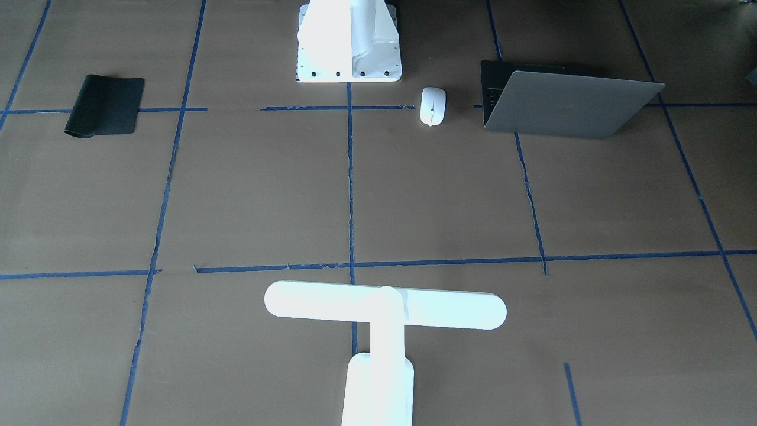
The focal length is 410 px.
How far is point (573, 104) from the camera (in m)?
0.851
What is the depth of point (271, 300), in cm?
46.1
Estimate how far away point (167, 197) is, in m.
0.880
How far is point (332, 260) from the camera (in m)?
0.839
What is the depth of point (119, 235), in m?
0.842
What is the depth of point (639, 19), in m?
1.181
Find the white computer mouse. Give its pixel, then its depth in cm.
(432, 112), 97.3 cm
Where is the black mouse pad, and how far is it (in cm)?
(125, 94), 98.3 cm
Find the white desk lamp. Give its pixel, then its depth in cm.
(379, 383), 42.5 cm
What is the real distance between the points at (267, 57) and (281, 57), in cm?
3.6
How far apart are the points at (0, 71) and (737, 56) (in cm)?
192.2
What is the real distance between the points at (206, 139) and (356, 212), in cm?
39.4
